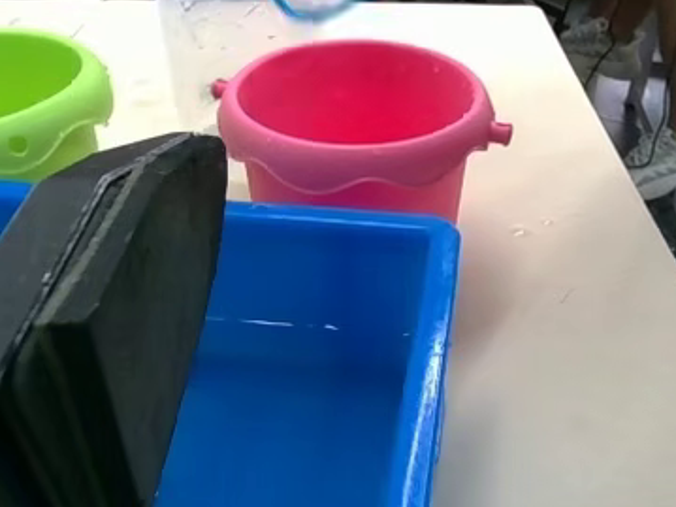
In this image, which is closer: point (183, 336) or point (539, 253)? point (183, 336)
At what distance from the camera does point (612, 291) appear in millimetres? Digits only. 336
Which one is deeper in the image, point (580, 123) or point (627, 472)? point (580, 123)
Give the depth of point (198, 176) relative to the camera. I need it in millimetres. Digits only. 88
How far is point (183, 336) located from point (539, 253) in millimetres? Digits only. 299
